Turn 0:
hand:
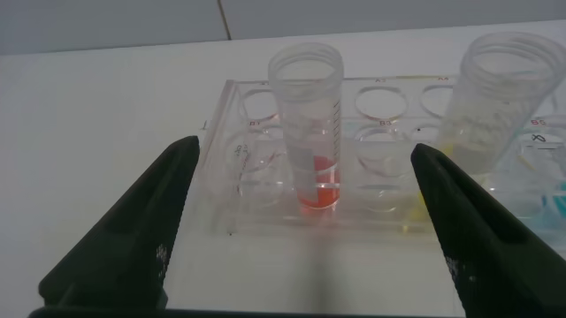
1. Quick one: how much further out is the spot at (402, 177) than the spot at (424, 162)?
10.2 cm.
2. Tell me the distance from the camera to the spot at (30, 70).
39.5 cm.
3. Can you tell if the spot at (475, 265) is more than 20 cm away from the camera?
No.
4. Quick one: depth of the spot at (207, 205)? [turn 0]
22.7 cm.
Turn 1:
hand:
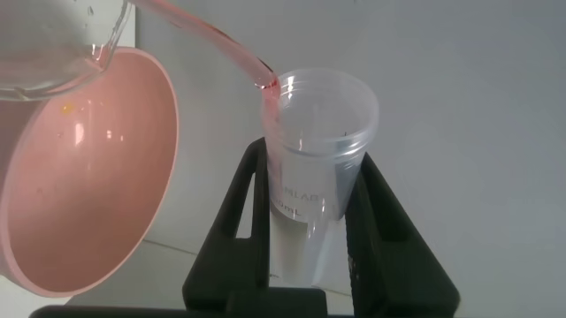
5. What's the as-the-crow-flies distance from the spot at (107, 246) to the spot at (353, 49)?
25.7 cm.
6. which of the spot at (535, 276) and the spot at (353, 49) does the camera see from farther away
The spot at (535, 276).
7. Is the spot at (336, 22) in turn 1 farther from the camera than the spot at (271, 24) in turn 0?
No.
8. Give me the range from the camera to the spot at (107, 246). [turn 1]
21.1 cm.
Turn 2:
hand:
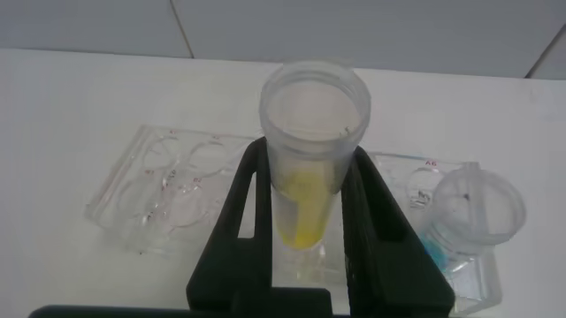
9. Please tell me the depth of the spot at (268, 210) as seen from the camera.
9.2 cm.
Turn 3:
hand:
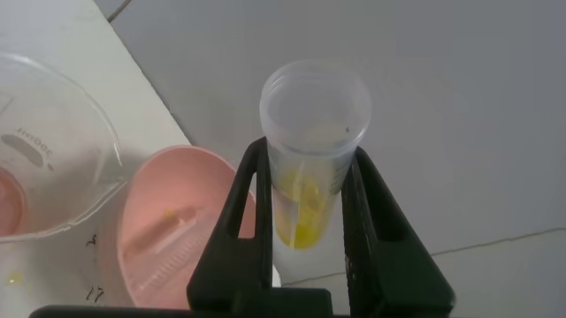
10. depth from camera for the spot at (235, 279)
6.7 cm.
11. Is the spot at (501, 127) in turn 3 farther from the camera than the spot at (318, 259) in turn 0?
Yes.
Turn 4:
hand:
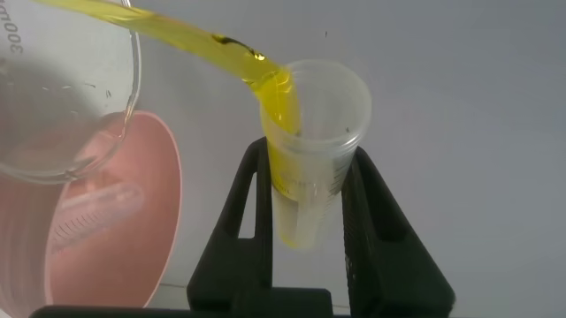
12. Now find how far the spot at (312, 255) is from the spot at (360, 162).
27.6 cm.
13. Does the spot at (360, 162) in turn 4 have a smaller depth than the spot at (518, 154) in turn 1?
Yes.
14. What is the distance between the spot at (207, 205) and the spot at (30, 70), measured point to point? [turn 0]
37.3 cm.
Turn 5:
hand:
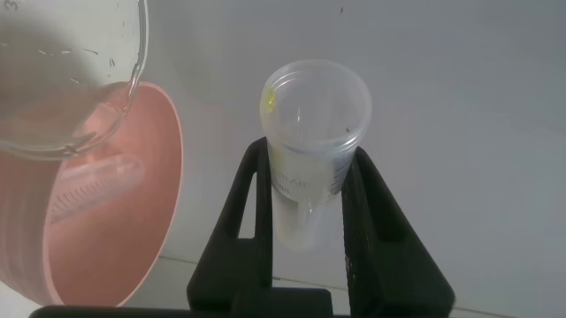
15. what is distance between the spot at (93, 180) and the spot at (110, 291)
8.8 cm.
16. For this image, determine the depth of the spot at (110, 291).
19.5 cm.
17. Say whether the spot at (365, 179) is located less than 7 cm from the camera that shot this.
No.
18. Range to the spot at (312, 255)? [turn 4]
35.5 cm.
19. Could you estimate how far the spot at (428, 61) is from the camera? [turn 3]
24.6 cm.
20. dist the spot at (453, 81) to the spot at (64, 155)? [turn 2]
44.3 cm.
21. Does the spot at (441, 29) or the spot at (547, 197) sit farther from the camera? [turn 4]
The spot at (547, 197).
